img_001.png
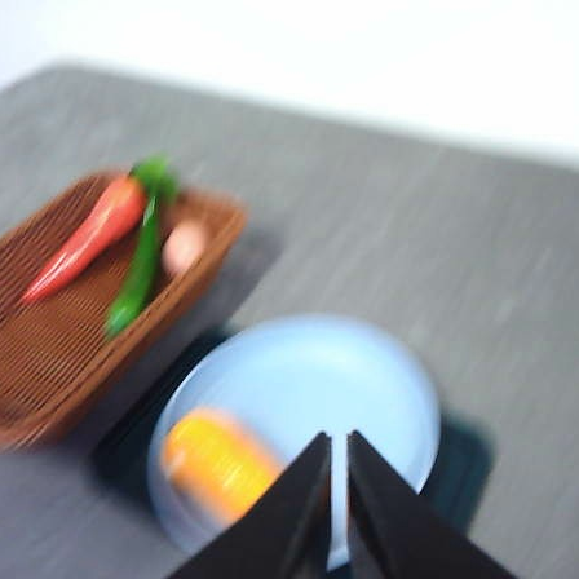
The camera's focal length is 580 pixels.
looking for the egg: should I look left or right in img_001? Left.
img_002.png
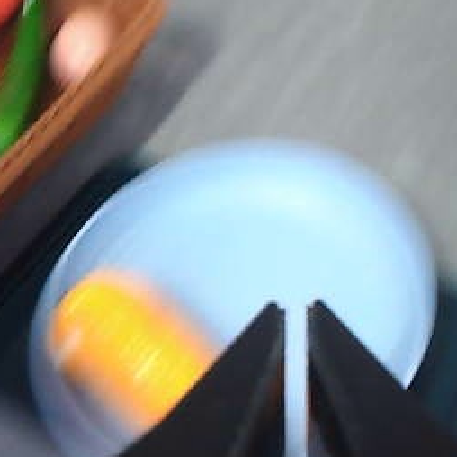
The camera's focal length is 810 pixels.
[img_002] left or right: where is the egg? Left.
